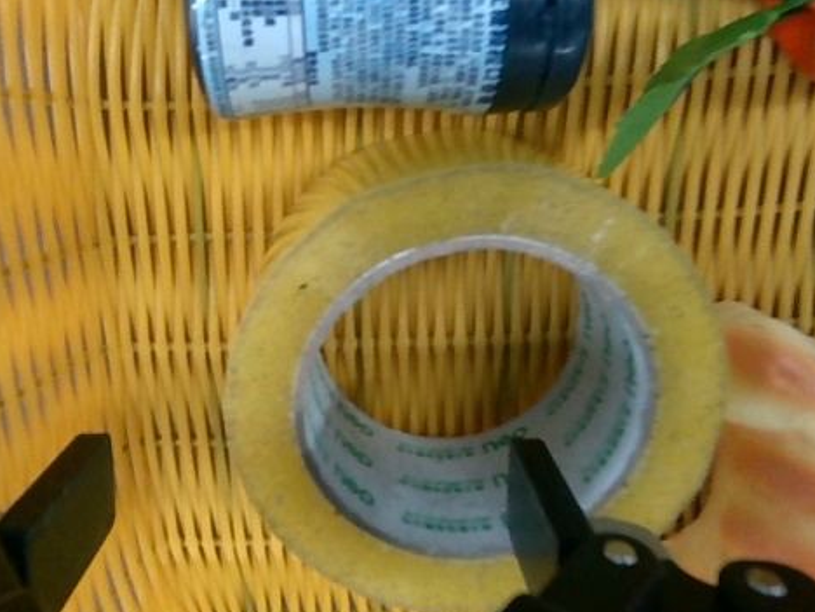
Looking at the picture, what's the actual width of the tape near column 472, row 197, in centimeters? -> I'd estimate 11.2 centimeters.
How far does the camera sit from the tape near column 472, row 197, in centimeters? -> About 13.6 centimeters from the camera.
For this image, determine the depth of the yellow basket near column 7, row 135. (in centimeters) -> 16.3 centimeters or so.
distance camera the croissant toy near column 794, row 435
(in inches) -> That's 6.8 inches.
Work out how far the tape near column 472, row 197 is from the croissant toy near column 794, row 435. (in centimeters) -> It comes to 11.4 centimeters.
